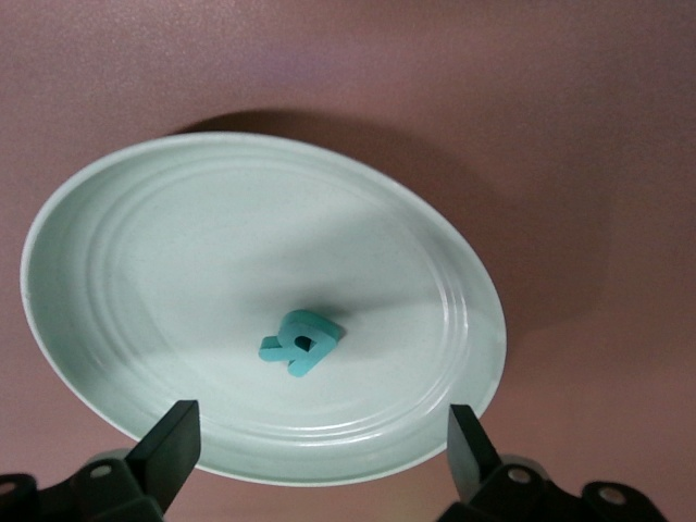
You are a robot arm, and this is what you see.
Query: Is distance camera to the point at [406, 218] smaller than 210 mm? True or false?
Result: true
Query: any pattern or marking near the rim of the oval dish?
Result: concentric ridges
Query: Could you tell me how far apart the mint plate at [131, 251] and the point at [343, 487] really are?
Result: 214 mm
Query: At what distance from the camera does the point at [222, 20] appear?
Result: 130 mm
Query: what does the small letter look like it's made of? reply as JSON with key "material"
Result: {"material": "plastic or foam"}
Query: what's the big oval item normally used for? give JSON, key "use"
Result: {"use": "serving or holding food"}
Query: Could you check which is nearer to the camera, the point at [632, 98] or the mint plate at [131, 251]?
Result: the point at [632, 98]
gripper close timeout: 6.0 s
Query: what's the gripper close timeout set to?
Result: 6.0 s
